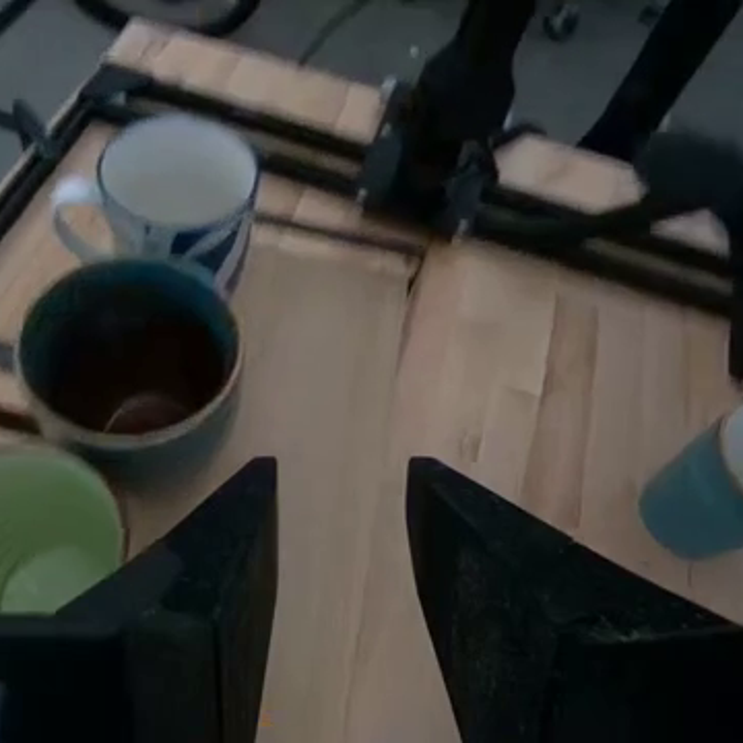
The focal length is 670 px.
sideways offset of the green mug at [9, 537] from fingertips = 132 mm left
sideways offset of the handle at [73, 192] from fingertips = 128 mm left
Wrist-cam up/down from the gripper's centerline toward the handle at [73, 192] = Up
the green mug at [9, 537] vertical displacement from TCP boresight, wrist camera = 106 mm down
